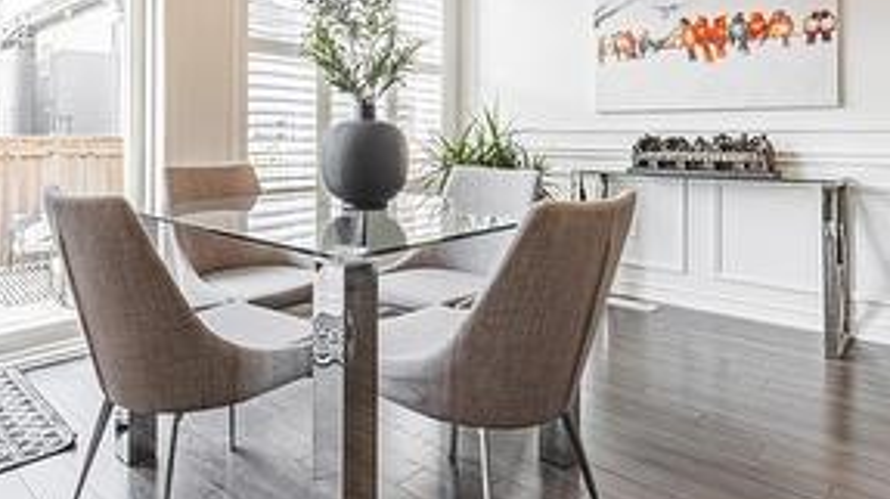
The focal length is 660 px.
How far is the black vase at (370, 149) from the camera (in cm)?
199.1
